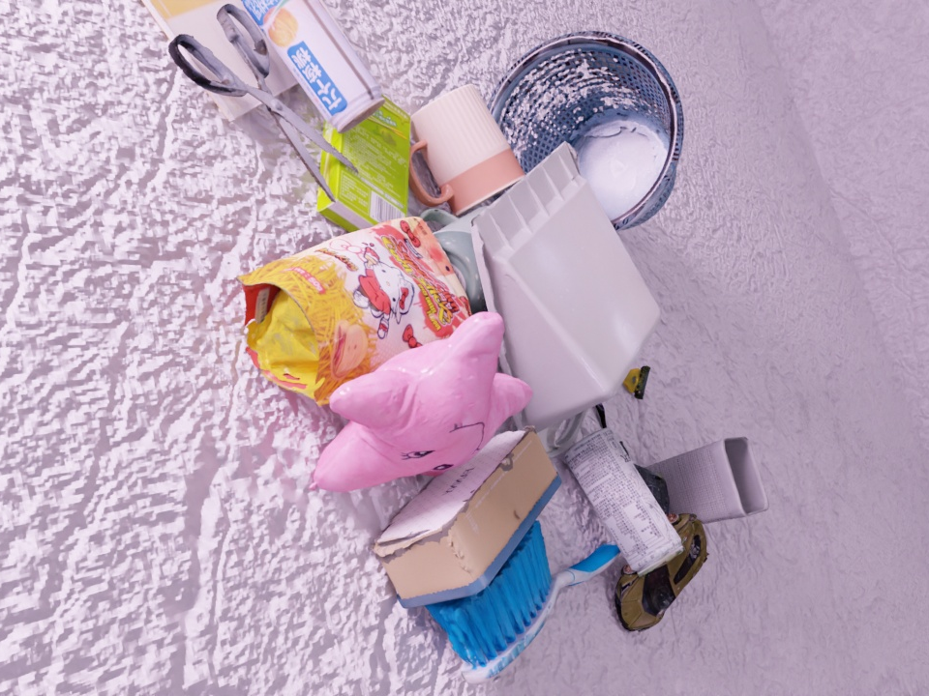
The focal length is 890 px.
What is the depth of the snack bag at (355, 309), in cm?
68.4
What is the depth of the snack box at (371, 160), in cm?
79.6
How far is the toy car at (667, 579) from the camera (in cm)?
94.7
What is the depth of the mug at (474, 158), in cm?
88.1
